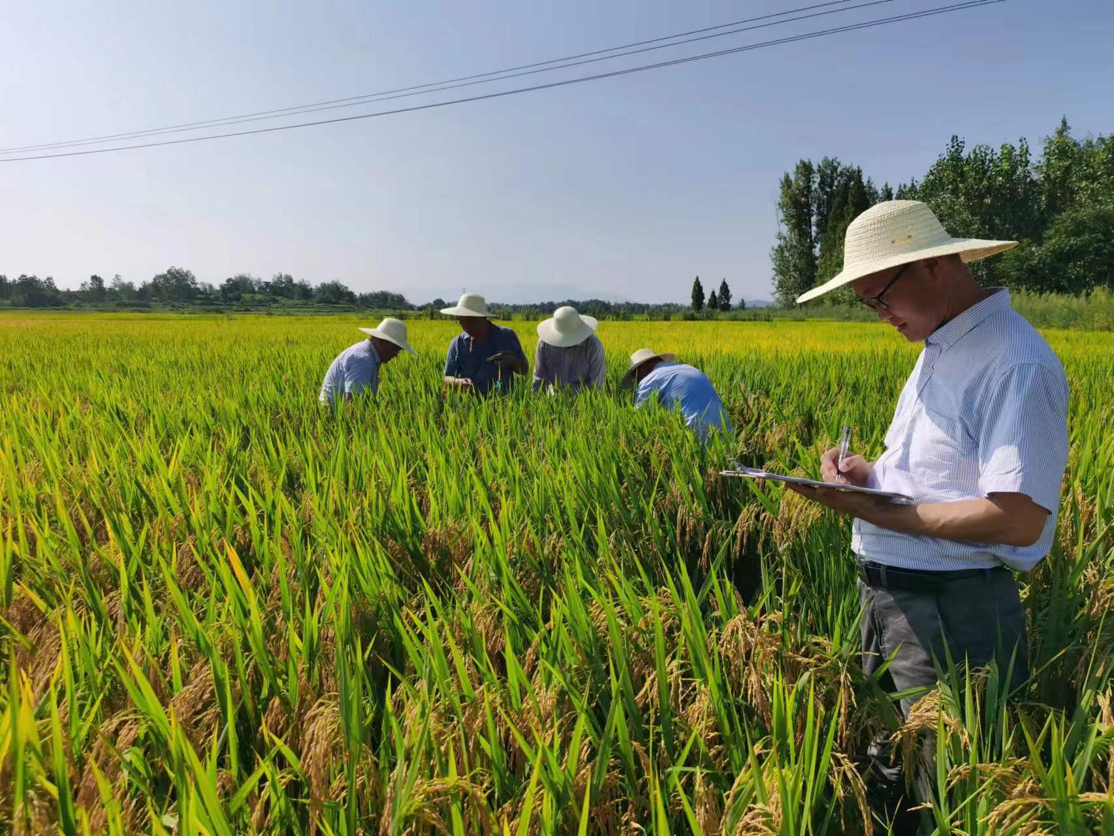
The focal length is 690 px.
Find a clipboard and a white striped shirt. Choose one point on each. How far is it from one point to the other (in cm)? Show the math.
Clipboard: pixel (818, 484), depth ≈ 112.3 cm
White striped shirt: pixel (973, 436), depth ≈ 110.1 cm
Offset in the image plane ≈ 25.2 cm
Depth offset = 112.3 - 110.1 = 2.2 cm
Straight-line distance = sqrt(offset in the image plane^2 + depth offset^2) = sqrt(25.2^2 + 2.2^2) = 25.3 cm
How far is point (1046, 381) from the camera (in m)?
1.01
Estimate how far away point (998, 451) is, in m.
1.02
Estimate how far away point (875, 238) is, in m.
1.17
